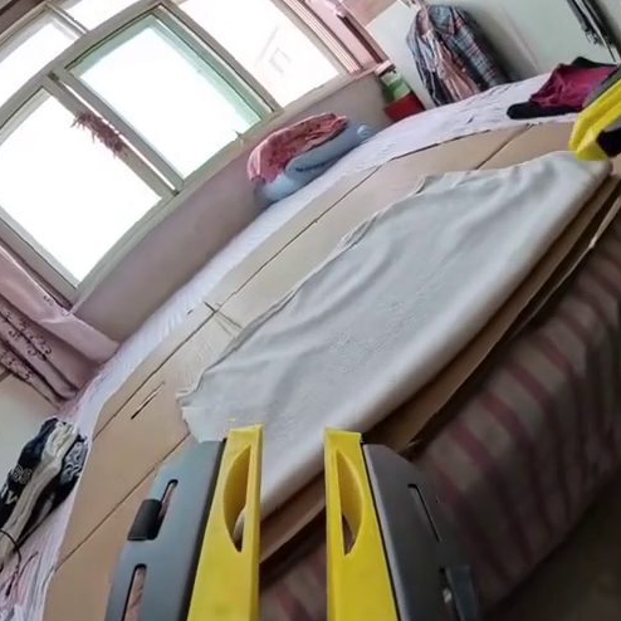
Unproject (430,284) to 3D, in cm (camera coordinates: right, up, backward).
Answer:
(17.0, 4.3, -50.5)

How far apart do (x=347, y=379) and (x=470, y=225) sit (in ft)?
1.110

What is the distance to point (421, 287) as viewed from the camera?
0.517 m

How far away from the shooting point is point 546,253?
0.415 meters

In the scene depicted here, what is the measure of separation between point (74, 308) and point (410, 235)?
309.3cm

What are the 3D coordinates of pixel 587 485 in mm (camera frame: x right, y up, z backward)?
(482, -247, -444)

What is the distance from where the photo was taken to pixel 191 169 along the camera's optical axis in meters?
3.428

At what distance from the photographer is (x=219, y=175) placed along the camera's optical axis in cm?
317.7

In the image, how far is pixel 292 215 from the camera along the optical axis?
1.959m

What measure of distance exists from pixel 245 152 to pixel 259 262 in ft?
7.374

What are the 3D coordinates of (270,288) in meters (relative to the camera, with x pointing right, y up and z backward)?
(-0.111, 0.065, -1.030)

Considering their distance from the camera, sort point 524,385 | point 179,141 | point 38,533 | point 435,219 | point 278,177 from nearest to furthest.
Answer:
point 524,385 → point 435,219 → point 38,533 → point 278,177 → point 179,141

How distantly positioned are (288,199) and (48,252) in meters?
2.376

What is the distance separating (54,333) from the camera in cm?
257.3

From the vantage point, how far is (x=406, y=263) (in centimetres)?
60.1

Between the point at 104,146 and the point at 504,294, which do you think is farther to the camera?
the point at 104,146

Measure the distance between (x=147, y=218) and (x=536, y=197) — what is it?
335.7 cm

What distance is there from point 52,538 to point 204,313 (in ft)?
3.203

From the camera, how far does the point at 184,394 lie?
0.755 meters

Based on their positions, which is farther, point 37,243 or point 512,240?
point 37,243

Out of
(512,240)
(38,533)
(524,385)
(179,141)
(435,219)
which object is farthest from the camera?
(179,141)

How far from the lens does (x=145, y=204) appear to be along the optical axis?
3288 mm

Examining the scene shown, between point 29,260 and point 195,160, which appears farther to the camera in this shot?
point 195,160
